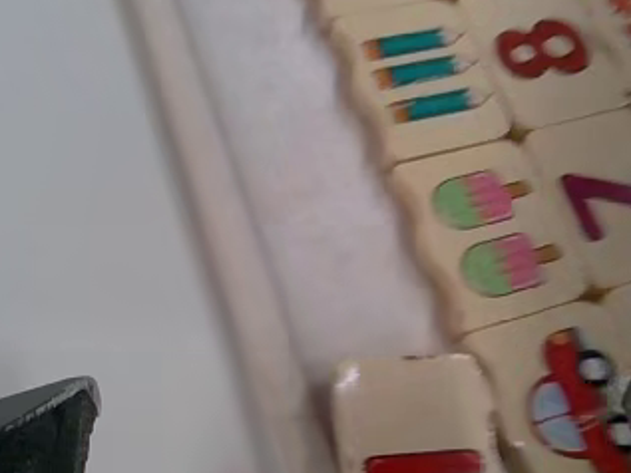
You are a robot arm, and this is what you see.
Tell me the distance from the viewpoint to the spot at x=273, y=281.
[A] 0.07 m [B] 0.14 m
[B] 0.14 m
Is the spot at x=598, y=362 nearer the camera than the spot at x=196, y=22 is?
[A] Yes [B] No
[A] Yes
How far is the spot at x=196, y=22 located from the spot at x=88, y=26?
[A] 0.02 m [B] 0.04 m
[A] 0.02 m
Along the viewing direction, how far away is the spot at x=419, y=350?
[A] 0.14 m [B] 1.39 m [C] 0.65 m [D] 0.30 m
[A] 0.14 m
